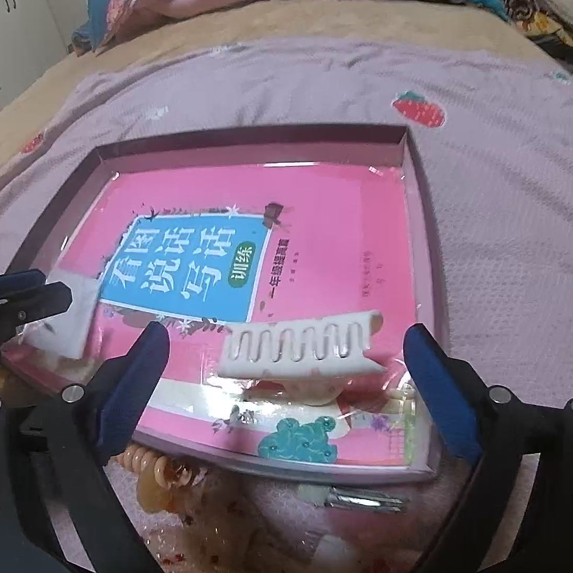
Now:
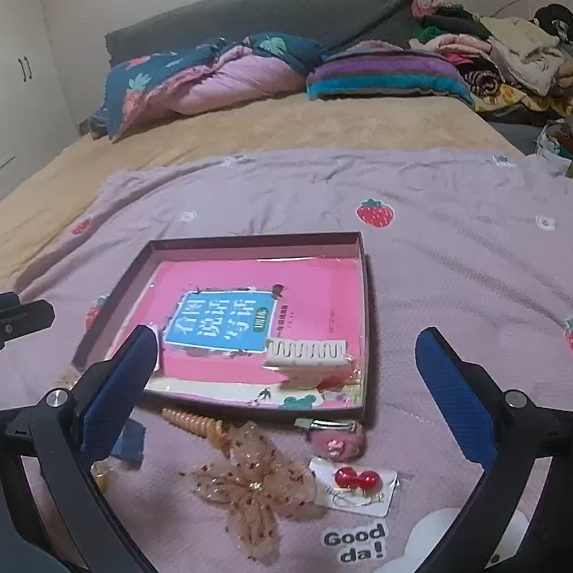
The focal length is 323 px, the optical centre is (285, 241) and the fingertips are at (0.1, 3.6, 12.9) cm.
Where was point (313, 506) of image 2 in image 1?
out of view
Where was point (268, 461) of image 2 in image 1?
[243, 551]
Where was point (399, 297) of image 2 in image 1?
[475, 237]
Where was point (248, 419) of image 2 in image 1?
[211, 465]
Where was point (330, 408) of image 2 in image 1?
[359, 466]
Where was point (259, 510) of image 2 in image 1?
out of view
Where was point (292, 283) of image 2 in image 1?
[298, 202]
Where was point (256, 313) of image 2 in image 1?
[235, 253]
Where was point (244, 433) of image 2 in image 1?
[201, 493]
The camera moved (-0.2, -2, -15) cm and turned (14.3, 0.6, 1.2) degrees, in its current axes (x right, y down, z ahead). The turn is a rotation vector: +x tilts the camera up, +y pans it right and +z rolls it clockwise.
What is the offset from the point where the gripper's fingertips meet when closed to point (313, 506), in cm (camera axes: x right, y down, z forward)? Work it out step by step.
Match in image 1: out of view, so can't triangulate
Estimated depth ~ 18.2 cm
Right of the camera ~ 2.1 cm
Down from the camera ~ 20.1 cm
Offset = (right, down, depth) - fingertips = (2.1, 20.1, 18.2) - (0.1, 3.6, 12.9) = (2.0, 16.5, 5.3) cm
If I closed now, would that point be between the fingertips? no
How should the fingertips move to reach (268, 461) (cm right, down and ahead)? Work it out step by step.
Match in image 1: (243, 551)
Lens distortion: too large to triangulate
Estimated depth ~ 20.2 cm
Right of the camera ~ -1.3 cm
Down from the camera ~ 16.6 cm
Offset = (right, down, depth) - fingertips = (-1.3, 16.6, 20.2) - (0.1, 3.6, 12.9) = (-1.4, 13.0, 7.3) cm
If I closed now, would that point be between the fingertips? no
